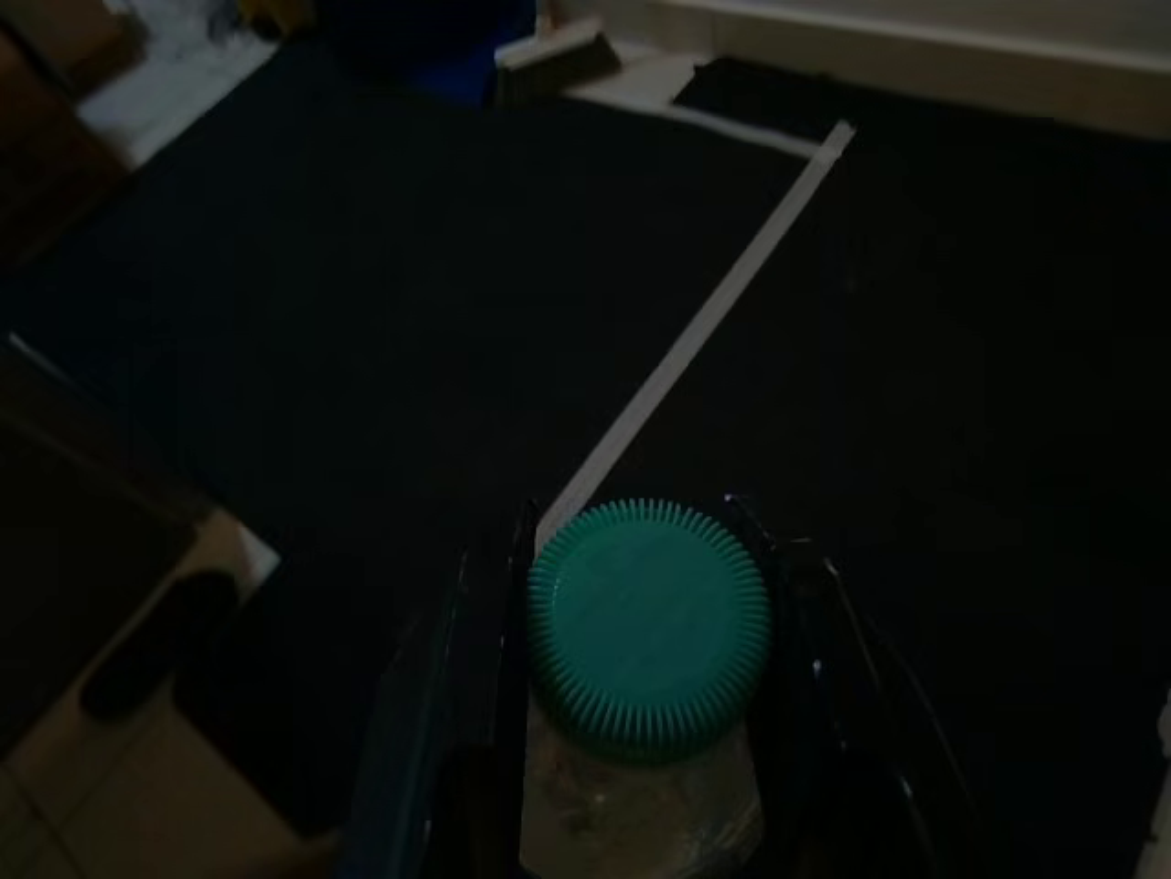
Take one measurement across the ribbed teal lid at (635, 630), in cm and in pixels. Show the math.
Real span: about 2.7 cm
Edges: (529, 630), (769, 630)
Span in pixels = 769 - 529 = 240 px
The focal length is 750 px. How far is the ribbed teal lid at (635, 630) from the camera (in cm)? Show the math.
Depth = focal length * real span / span in pixels = 750 * 2.7 / 240 = 8.4 cm
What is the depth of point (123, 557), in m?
0.97
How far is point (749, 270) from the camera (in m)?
1.10
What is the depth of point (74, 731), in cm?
95.1
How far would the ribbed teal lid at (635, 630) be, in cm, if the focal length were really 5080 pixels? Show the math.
Depth = focal length * real span / span in pixels = 5080 * 2.7 / 240 = 57.1 cm
